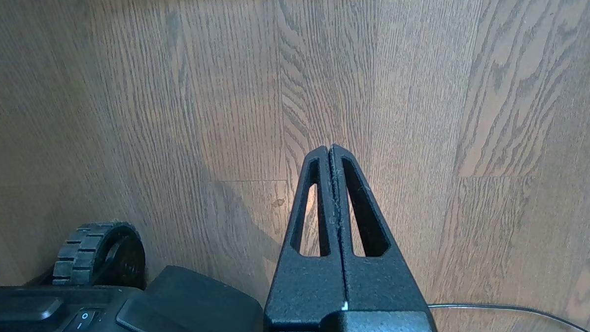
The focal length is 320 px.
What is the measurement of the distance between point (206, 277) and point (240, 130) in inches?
10.63

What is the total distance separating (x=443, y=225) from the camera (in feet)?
1.62

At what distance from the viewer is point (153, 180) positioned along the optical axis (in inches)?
19.79

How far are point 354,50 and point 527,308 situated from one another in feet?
1.80

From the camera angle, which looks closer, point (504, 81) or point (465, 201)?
point (504, 81)

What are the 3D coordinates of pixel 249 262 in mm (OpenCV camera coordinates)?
(-79, 167, 551)

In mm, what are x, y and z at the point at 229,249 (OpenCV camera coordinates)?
(-112, 143, 544)

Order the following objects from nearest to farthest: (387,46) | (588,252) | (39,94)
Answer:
(387,46) → (39,94) → (588,252)

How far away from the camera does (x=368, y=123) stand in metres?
0.44

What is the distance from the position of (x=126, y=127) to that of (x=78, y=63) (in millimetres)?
100

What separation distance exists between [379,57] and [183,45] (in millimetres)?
255

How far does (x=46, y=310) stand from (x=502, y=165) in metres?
0.62

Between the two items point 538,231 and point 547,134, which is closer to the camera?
point 547,134

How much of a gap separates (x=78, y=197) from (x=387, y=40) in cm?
53.0

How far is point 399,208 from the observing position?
488 millimetres

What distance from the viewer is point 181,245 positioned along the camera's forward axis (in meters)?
0.55

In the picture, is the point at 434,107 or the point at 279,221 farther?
the point at 279,221

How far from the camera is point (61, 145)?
488 millimetres

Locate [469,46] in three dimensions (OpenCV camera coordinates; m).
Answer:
(0.220, -0.151, 0.395)

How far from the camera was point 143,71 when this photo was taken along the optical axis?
43.7 centimetres

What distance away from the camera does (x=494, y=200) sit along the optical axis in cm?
47.4

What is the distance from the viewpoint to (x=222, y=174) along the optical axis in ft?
1.61

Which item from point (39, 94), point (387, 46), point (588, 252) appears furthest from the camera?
point (588, 252)
